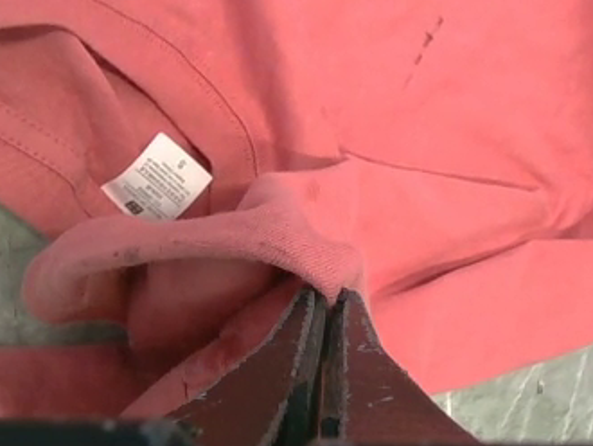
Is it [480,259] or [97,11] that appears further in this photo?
[480,259]

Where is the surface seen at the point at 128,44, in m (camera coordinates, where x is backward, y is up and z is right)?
(-0.252, 0.063, -0.058)

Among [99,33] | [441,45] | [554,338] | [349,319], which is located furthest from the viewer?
[554,338]

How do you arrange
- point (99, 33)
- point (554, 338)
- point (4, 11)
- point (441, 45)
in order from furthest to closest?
1. point (554, 338)
2. point (441, 45)
3. point (99, 33)
4. point (4, 11)

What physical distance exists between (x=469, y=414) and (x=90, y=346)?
23.7 cm

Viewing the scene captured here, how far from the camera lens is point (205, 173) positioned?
269mm

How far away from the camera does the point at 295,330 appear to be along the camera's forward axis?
11.6 centimetres

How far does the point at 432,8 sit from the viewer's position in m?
0.35

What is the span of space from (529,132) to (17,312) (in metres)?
0.30

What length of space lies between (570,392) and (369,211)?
24.7 cm

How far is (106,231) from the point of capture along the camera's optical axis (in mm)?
194

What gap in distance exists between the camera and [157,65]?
25.8 cm

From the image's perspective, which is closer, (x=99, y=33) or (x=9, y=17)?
(x=9, y=17)

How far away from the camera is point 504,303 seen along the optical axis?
0.36 meters

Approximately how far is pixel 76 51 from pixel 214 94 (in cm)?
5.4

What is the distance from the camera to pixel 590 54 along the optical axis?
0.45m

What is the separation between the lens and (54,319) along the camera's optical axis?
23.5 cm

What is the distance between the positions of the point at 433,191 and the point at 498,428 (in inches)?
6.58

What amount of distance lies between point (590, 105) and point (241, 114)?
0.922 feet

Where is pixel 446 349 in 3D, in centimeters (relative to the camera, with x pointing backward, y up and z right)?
(-34.3, -6.3, 7.5)

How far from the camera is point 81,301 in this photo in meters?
0.23

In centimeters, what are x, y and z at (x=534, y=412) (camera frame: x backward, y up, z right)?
(-44.3, -12.3, 15.4)

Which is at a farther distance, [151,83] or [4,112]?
[151,83]
